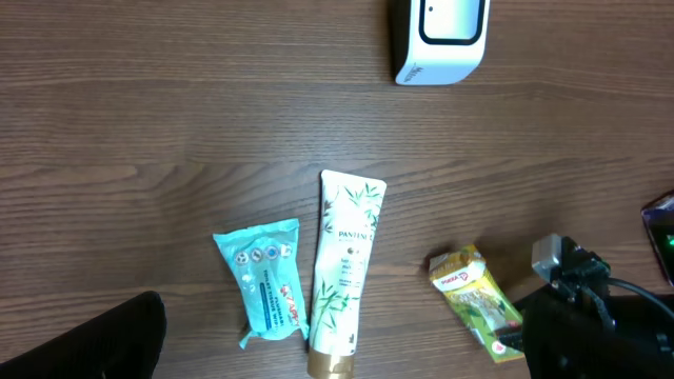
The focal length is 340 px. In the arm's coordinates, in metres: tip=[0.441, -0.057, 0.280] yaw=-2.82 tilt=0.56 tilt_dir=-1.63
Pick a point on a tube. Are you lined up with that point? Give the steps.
Tube: at (352, 193)
Where the gripper would land: (278, 237)
Offset right in the picture ≈ 0.078 m
Offset up in the picture ≈ 0.048 m
Picture right, in the arm's axes = (cos(yaw), sin(yaw)) = (cos(-2.82), sin(-2.82)) = (-0.949, -0.316)
Picture up, in the arm's axes = (-sin(yaw), cos(yaw)) = (0.316, -0.949)
Move = offset right × picture right + offset up × picture up = 0.078 × (-0.949, -0.316) + 0.048 × (0.316, -0.949) = (-0.059, -0.070) m
New position = tip + move = (0.441, -0.057) + (-0.059, -0.070) = (0.382, -0.127) m
Length of the move = √((-0.059)² + (-0.070)²) = 0.092 m
Lined up (within 0.02 m)? 0.092 ≥ 0.02, so no
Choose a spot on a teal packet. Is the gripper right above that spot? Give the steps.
Teal packet: at (258, 247)
Where the gripper would land: (278, 237)
Offset right in the picture ≈ -0.020 m
Offset up in the picture ≈ -0.009 m
Picture right, in the arm's axes = (cos(yaw), sin(yaw)) = (cos(-2.82), sin(-2.82)) = (-0.949, -0.316)
Picture up, in the arm's axes = (-sin(yaw), cos(yaw)) = (0.316, -0.949)
Move = offset right × picture right + offset up × picture up = -0.020 × (-0.949, -0.316) + (-0.009) × (0.316, -0.949) = (0.016, 0.015) m
New position = tip + move = (0.441, -0.057) + (0.016, 0.015) = (0.457, -0.042) m
Length of the move = √(0.016² + 0.015²) = 0.022 m
Lined up (within 0.02 m)? 0.022 ≥ 0.02, so no
